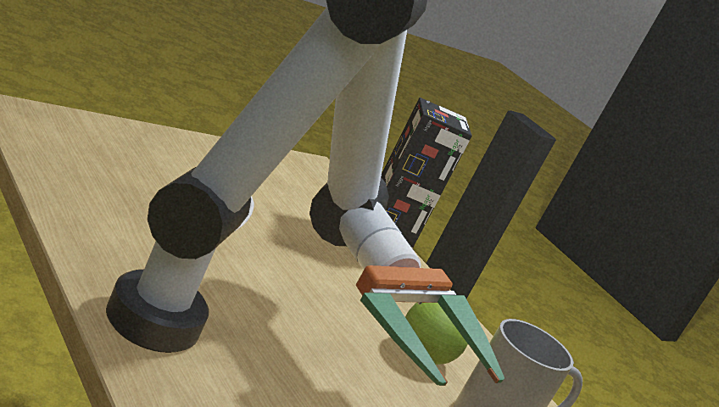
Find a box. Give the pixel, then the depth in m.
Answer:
[423, 165], 1.193 m

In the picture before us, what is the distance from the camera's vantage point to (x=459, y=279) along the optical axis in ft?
7.997

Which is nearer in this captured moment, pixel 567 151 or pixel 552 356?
pixel 552 356

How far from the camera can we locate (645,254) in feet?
11.515

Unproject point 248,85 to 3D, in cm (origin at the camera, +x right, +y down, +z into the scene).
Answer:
(-46.4, -49.6, 396.1)

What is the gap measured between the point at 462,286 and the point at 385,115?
164.4 centimetres

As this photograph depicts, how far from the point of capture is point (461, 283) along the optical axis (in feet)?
8.020

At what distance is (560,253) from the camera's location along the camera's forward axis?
3785 mm

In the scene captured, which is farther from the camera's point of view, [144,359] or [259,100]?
[144,359]

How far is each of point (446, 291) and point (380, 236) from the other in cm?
8.5

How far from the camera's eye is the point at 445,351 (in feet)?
3.368

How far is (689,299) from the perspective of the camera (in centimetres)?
334.8

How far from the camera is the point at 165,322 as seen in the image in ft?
2.767

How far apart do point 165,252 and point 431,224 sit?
2647 millimetres

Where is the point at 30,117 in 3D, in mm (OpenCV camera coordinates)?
(-409, -107, 1173)

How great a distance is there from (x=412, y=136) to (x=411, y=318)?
0.252 metres

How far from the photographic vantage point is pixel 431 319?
1.026 m

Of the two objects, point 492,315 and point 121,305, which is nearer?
point 121,305
